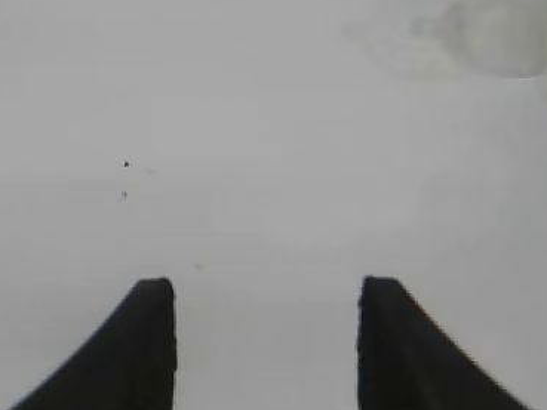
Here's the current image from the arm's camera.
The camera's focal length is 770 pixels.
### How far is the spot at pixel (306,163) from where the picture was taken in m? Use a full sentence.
The z-distance from the camera to the spot at pixel (306,163) is 0.399 metres.

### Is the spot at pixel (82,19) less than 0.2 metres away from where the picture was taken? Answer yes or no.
No

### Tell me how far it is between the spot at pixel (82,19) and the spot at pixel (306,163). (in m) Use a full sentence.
Measured in 3D, the distance from the spot at pixel (82,19) to the spot at pixel (306,163) is 0.169 metres.

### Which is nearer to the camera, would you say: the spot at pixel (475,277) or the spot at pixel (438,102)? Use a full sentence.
Looking at the spot at pixel (475,277) and the spot at pixel (438,102), what sits nearer the lens is the spot at pixel (475,277).

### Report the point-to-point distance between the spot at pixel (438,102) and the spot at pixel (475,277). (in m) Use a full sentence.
The distance from the spot at pixel (438,102) to the spot at pixel (475,277) is 0.106 metres.

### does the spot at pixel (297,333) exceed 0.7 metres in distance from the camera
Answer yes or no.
No

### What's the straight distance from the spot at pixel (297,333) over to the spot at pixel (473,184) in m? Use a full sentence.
The Euclidean distance from the spot at pixel (297,333) to the spot at pixel (473,184) measures 0.120 metres.

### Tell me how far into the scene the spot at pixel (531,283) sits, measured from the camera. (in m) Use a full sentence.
The spot at pixel (531,283) lies at roughly 0.360 metres from the camera.

